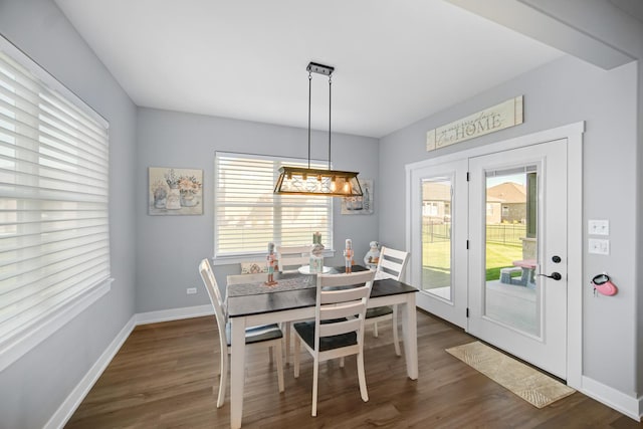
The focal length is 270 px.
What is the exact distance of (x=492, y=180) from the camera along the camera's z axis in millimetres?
2842

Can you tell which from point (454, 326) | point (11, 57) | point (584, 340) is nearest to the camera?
point (11, 57)

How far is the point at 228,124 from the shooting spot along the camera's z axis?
147 inches

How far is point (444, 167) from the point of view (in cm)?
342

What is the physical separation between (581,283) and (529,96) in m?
1.70

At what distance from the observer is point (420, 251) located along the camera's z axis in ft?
12.5

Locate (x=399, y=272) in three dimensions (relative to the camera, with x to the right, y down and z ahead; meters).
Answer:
(0.79, 0.59, 2.71)

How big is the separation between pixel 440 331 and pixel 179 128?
13.6 ft

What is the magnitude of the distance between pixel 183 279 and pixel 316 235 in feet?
6.78

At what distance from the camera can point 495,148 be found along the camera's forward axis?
2.78 metres

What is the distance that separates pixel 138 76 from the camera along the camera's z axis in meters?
2.63

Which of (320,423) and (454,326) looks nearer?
(320,423)

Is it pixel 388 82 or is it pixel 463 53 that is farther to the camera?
pixel 388 82

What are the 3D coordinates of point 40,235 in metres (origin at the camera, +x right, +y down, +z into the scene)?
(-1.70, 0.13, 1.61)

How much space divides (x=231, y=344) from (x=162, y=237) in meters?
2.33

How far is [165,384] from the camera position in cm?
219

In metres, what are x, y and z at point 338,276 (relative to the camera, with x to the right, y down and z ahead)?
(0.11, 0.41, 1.75)

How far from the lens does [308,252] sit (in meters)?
3.37

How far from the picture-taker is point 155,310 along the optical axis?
11.2 ft

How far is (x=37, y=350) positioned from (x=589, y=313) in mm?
3753

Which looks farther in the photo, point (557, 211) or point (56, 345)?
point (557, 211)

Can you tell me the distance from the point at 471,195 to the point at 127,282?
13.4 ft

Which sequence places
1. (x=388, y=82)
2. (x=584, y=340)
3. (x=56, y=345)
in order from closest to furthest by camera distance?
(x=56, y=345), (x=584, y=340), (x=388, y=82)
